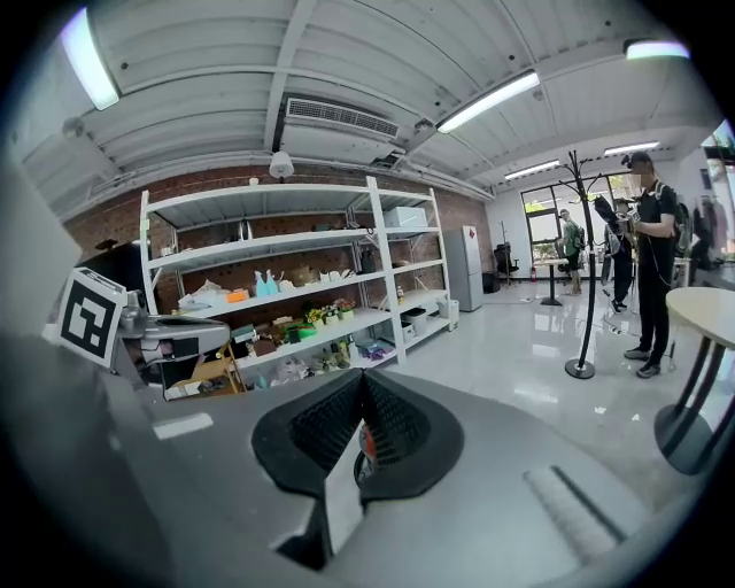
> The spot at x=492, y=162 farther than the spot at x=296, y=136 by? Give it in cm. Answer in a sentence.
Taking the spot at x=296, y=136 as the reference, the spot at x=492, y=162 is farther away by 121 cm.
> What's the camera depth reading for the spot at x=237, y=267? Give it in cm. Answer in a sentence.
Looking through the camera, the spot at x=237, y=267 is about 149 cm away.
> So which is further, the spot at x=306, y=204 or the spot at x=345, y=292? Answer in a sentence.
Between the spot at x=306, y=204 and the spot at x=345, y=292, the one lying at greater depth is the spot at x=345, y=292.
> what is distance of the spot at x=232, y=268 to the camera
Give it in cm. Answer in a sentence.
The distance from the camera to the spot at x=232, y=268 is 147 cm.
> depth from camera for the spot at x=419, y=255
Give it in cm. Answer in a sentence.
In camera coordinates, the spot at x=419, y=255 has a depth of 279 cm.
